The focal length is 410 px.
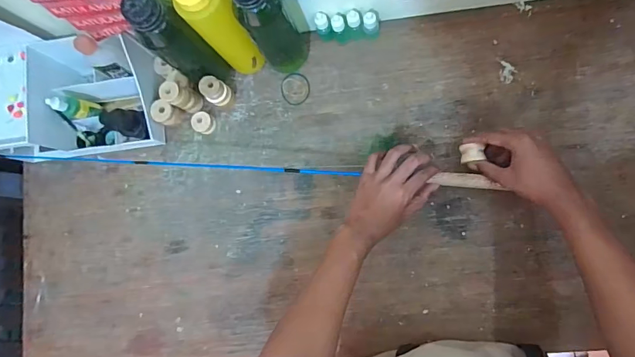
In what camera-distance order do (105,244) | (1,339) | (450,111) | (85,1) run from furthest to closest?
1. (1,339)
2. (105,244)
3. (450,111)
4. (85,1)

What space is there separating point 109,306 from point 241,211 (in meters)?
0.25

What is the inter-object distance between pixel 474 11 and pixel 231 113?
0.40 m

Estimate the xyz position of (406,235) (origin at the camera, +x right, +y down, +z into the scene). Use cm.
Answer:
(12.8, 8.3, 57.8)

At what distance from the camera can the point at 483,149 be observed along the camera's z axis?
0.54 meters

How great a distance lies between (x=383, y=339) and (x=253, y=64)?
0.44 m

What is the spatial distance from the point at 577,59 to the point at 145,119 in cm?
62.3

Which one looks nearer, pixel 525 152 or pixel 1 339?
pixel 525 152

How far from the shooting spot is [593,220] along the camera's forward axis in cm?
40.7

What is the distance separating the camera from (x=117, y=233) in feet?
2.17

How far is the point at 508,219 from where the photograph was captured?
55.3 cm

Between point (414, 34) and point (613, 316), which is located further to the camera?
point (414, 34)

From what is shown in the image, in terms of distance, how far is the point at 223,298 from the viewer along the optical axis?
0.62m

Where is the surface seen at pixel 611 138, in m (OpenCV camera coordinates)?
(0.404, -0.055, 0.534)

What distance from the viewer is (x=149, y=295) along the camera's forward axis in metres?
0.64

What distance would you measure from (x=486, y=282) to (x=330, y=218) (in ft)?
0.77

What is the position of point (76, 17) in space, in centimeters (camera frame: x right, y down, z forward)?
(-30.0, -20.1, 55.1)

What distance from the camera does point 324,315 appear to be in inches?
16.88

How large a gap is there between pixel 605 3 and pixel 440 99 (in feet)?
0.89

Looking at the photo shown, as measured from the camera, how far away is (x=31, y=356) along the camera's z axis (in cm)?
65.5

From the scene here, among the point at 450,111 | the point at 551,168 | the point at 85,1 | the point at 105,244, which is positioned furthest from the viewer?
the point at 105,244

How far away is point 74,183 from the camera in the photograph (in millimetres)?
690
